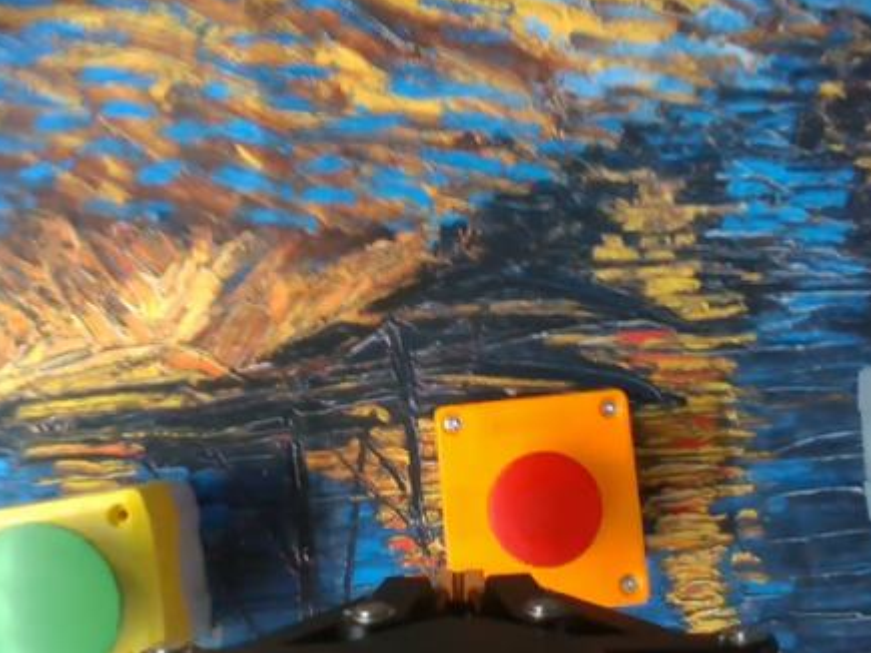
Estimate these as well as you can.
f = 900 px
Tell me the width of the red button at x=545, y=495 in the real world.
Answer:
The red button at x=545, y=495: about 4 centimetres.
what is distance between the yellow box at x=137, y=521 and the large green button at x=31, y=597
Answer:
They're about 4 centimetres apart.
